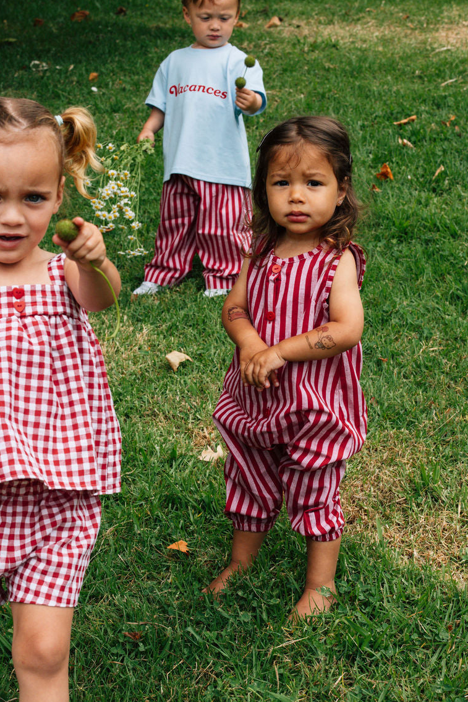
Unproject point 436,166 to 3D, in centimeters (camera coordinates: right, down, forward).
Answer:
(130, -118, 555)

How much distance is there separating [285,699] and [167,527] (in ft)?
2.83

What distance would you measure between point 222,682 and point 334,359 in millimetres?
947

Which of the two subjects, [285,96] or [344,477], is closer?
[344,477]

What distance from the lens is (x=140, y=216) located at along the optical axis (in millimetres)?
5328

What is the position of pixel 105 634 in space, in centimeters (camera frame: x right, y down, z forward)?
(-38, 85, 254)

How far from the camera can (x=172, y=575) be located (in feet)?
9.02

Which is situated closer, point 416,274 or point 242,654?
point 242,654

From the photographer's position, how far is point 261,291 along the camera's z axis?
8.03ft

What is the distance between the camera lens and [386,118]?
6.42 metres

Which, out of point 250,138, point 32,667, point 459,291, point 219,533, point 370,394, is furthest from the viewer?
point 250,138

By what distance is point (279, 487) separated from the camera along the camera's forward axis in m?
2.61

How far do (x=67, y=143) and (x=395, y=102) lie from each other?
498cm

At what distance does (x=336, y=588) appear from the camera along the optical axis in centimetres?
262

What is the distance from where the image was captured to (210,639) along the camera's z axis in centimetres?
247

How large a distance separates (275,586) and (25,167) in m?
1.51

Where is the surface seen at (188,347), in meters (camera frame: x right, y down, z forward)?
(-0.21, -0.02, 4.05)

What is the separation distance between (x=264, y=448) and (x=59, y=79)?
604cm

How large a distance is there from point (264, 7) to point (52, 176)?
28.5 feet

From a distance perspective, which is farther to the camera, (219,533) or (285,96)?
(285,96)

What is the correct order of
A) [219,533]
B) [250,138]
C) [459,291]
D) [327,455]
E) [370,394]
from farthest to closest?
1. [250,138]
2. [459,291]
3. [370,394]
4. [219,533]
5. [327,455]

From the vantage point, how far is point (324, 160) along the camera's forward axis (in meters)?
2.37

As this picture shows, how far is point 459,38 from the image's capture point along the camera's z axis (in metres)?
8.24
